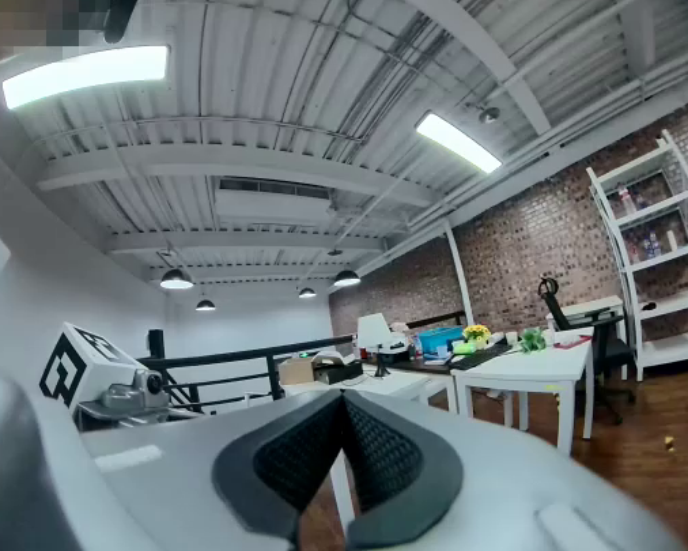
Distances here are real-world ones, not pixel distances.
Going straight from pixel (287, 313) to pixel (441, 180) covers 18.6 ft.
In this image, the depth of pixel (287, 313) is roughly 21.5 ft.
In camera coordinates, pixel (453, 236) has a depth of 10.9 ft.
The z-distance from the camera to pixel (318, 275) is 20.4 ft.
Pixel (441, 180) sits 9.8 ft from the camera.
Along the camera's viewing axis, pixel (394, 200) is 11.2 ft out.
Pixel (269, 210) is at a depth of 8.5 ft.
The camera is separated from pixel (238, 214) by 8.2 ft.
